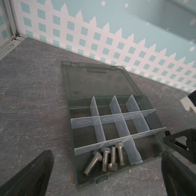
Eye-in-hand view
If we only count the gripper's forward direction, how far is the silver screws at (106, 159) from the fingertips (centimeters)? 11.6 cm more.
